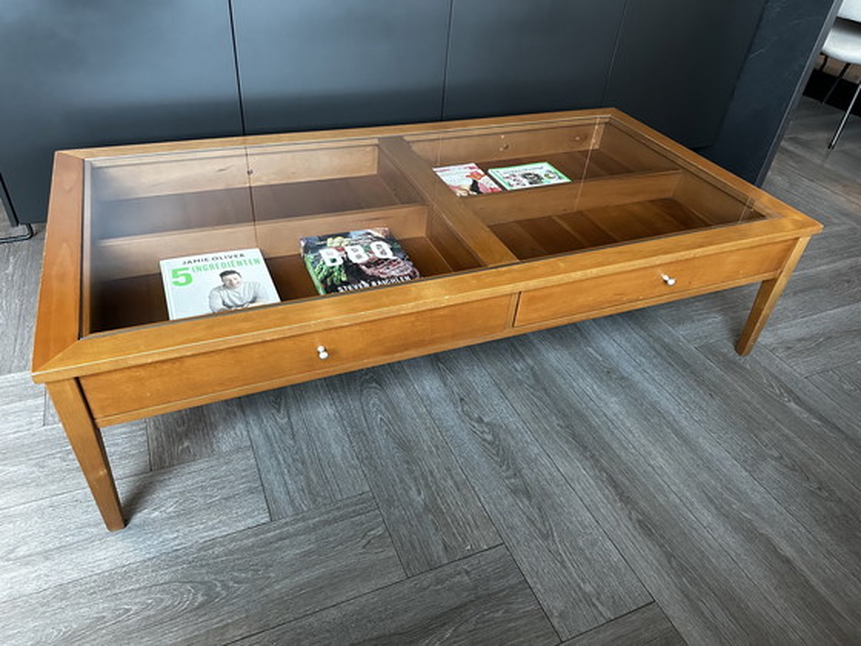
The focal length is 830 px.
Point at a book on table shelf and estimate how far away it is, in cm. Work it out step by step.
Position in the image: (217, 283)
Opposite edges: (165, 288), (271, 277)
Apparent size = √((271 - 165)² + (288 - 277)²) = 107 px
True size ≈ 18.2 cm
Distance = focal length · true size / apparent size = 830 · 18.2 / 107 = 141.2 cm
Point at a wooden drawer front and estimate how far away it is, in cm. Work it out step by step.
Position in the image: (292, 357)
Opposite edges: (86, 397), (508, 314)
Apparent size = √((508 - 86)² + (397 - 314)²) = 430 px
True size ≈ 68.9 cm
Distance = focal length · true size / apparent size = 830 · 68.9 / 430 = 133.0 cm
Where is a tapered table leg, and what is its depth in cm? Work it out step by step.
Position in the image: (88, 449)
Opposite edges: (60, 382), (119, 528)
Apparent size = √((119 - 60)² + (528 - 382)²) = 157 px
True size ≈ 24.0 cm
Distance = focal length · true size / apparent size = 830 · 24.0 / 157 = 126.9 cm
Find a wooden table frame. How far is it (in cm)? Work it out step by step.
Position in the image: (414, 306)
Opposite edges: (33, 362), (820, 226)
Apparent size = √((820 - 33)² + (362 - 226)²) = 799 px
True size ≈ 135.2 cm
Distance = focal length · true size / apparent size = 830 · 135.2 / 799 = 140.4 cm
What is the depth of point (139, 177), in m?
1.659
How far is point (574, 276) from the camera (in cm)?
146.6
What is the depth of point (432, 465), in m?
1.558
